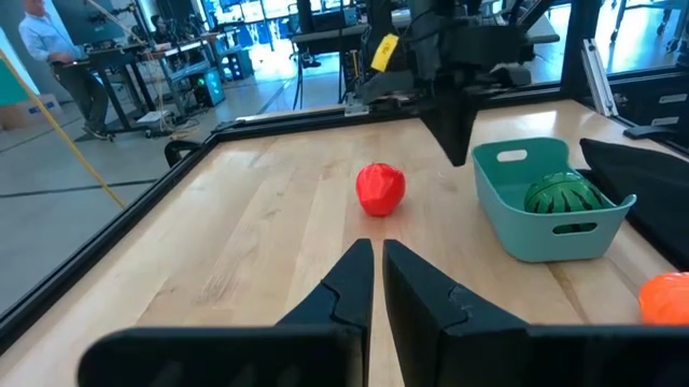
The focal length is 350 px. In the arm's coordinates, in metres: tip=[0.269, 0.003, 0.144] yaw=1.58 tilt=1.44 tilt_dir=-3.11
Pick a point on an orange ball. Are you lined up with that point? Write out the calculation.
Orange ball: at (663, 295)
Spot straight below the gripper: below the image
Error right in the image ≈ 0.184 m
Error up in the image ≈ 0.085 m
Image right, in the arm's axes = (cos(yaw), sin(yaw)) = (cos(1.58), sin(1.58)) = (-0.009, 1.000)
Image up, in the arm's axes = (-sin(yaw), cos(yaw)) = (-1.000, -0.009)
Move = error right * image right + error up * image up = 0.184 * (-0.009, 1.000) + 0.085 * (-1.000, -0.009) = (-0.087, 0.183) m
Target = tip + move = (0.269, 0.003) + (-0.087, 0.183) = (0.182, 0.186) m
Distance to move = sqrt((-0.087)^2 + 0.183^2) = 0.203 m
Lined up (within 0.02 m)? 0.203 >= 0.02, so no
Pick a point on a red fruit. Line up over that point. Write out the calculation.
Red fruit: at (381, 177)
Spot straight below the gripper: below the image
Error right in the image ≈ 0.014 m
Error up in the image ≈ 0.283 m
Image right, in the arm's axes = (cos(yaw), sin(yaw)) = (cos(1.58), sin(1.58)) = (-0.009, 1.000)
Image up, in the arm's axes = (-sin(yaw), cos(yaw)) = (-1.000, -0.009)
Move = error right * image right + error up * image up = 0.014 * (-0.009, 1.000) + 0.283 * (-1.000, -0.009) = (-0.283, 0.011) m
Target = tip + move = (0.269, 0.003) + (-0.283, 0.011) = (-0.014, 0.014) m
Distance to move = sqrt((-0.283)^2 + 0.011^2) = 0.283 m
Already lined up (within 0.02 m)? 0.283 >= 0.02, so no
